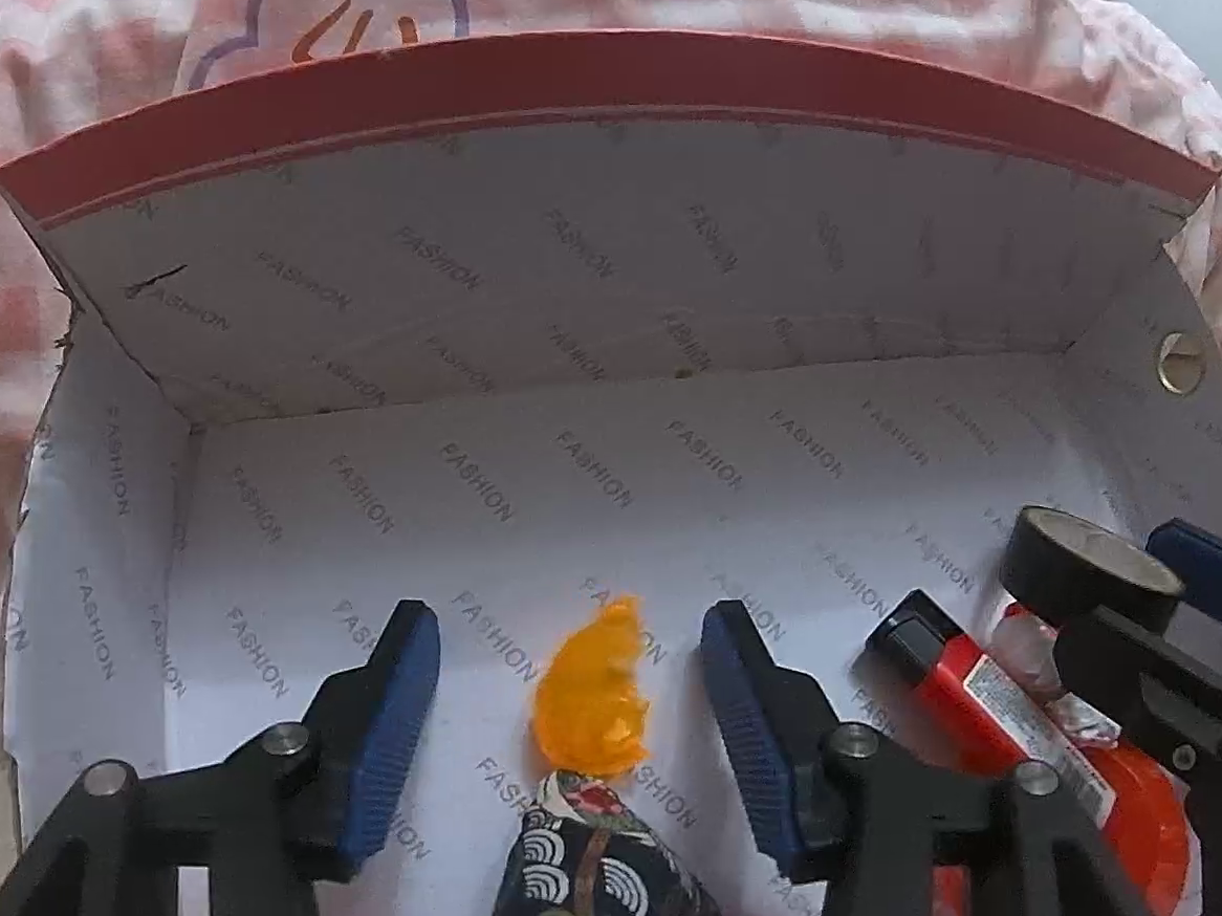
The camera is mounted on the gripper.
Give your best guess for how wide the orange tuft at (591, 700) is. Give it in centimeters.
1.9 cm.

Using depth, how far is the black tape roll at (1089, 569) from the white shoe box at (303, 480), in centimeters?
17.2 cm.

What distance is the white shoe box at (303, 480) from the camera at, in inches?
5.5 in.

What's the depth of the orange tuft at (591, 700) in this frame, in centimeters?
10.7 cm.

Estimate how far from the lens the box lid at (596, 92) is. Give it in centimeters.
8.5 cm.

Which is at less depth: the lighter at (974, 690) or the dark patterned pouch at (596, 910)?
The dark patterned pouch.

